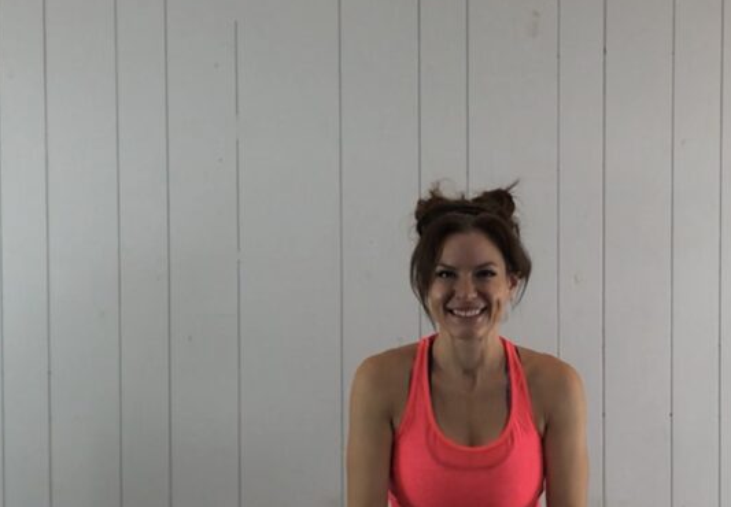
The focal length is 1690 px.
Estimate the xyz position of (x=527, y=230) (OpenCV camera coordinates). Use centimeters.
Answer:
(36, -5, 376)

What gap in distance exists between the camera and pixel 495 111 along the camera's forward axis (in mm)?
3742

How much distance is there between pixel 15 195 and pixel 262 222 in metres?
0.54

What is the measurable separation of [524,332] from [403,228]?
36cm

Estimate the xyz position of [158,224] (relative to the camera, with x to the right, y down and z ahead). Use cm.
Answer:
(-45, -6, 377)

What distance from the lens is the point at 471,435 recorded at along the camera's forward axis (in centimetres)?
274

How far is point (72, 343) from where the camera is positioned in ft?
12.4

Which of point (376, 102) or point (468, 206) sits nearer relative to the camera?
point (468, 206)

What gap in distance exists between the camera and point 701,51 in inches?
147

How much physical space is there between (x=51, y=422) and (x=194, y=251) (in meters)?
0.49

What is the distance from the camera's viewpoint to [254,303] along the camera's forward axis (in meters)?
3.77

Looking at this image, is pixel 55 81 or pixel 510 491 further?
pixel 55 81

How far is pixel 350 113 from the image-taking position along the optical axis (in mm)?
3749

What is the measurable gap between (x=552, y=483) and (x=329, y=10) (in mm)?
1385

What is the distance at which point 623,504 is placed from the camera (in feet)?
12.4

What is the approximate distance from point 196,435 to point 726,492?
1.20m

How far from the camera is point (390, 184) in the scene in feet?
12.3

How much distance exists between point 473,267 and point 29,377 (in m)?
1.46

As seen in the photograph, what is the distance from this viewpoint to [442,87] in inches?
147

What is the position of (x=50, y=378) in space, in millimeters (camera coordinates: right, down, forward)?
(-694, 278, 3789)
